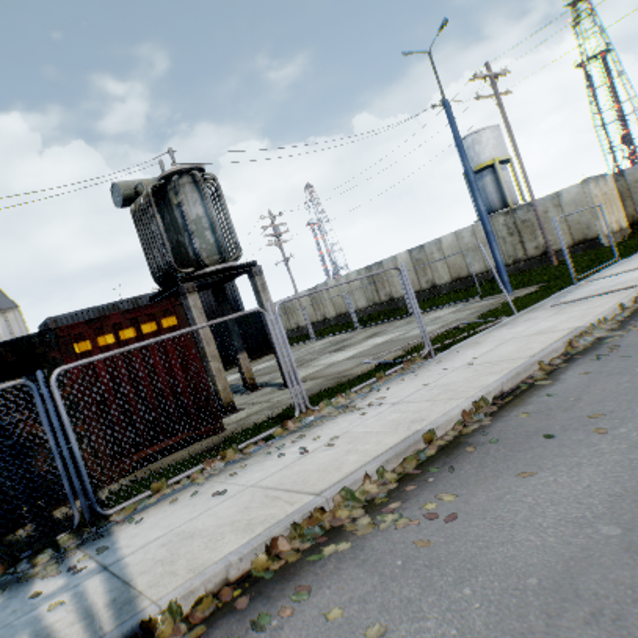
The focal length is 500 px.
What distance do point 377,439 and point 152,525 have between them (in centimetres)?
295

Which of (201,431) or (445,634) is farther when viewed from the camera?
(201,431)

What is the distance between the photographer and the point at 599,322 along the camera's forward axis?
9.82 meters

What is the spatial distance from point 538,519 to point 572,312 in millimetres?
8437

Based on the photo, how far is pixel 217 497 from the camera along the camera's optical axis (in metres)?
6.16

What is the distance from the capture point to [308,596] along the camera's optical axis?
378 centimetres

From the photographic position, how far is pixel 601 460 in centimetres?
457

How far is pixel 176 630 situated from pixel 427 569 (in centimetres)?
199

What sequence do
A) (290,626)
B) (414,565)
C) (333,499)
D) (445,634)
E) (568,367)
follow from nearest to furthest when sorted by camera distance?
1. (445,634)
2. (290,626)
3. (414,565)
4. (333,499)
5. (568,367)

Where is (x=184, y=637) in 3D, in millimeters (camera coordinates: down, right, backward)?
(2418, -1036, -3711)

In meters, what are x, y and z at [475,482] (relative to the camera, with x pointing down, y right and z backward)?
(1.56, 1.46, -4.88)

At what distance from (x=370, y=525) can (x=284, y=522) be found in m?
0.82

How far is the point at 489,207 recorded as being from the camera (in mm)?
48152

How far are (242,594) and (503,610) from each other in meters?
2.09

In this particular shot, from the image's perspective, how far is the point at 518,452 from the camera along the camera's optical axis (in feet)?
17.3

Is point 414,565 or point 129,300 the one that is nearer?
point 414,565

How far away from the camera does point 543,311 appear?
42.2 feet

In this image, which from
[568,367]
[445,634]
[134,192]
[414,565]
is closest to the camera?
[445,634]

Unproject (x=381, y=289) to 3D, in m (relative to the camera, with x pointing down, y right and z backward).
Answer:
(-2.07, 4.30, -36.34)

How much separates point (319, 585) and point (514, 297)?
1589 centimetres

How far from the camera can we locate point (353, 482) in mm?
5359

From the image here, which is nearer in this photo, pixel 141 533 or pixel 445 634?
pixel 445 634

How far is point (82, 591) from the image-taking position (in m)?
4.58
